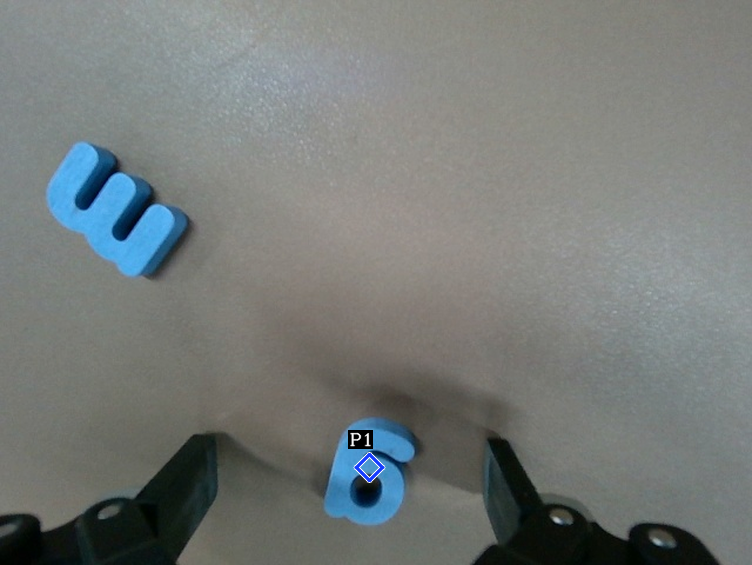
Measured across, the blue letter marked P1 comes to 22 mm.
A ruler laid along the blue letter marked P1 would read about 34 mm.
